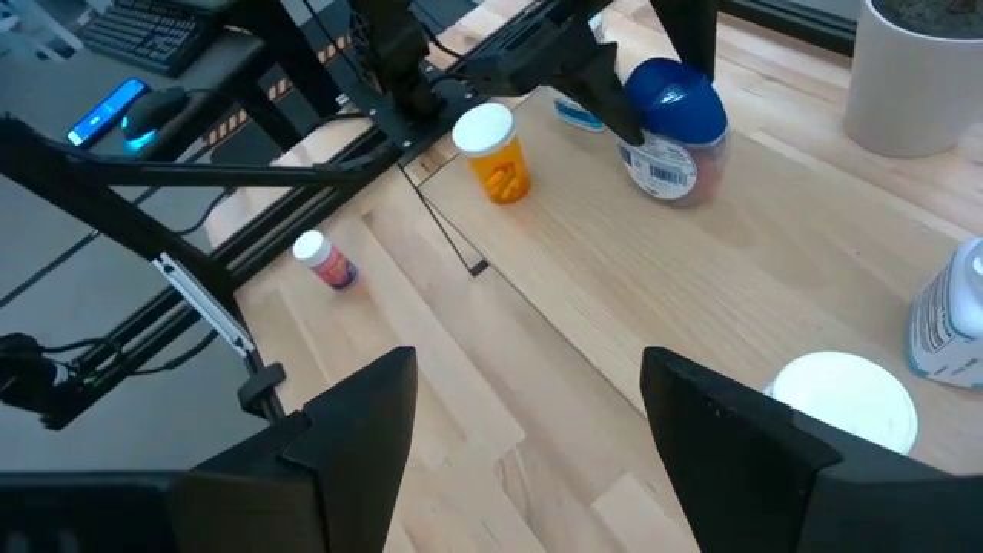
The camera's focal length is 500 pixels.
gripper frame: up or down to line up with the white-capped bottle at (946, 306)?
To aim directly at the white-capped bottle at (946, 306), the end effector must shift, in its own frame, down.
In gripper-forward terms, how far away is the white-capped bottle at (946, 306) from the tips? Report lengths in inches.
Still 4.1 inches.
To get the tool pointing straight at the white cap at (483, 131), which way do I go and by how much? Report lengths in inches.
0.5 inches left and 1.2 inches up in the gripper frame.
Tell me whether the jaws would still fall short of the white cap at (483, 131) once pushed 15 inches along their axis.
Nope
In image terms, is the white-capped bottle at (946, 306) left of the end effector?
Nope
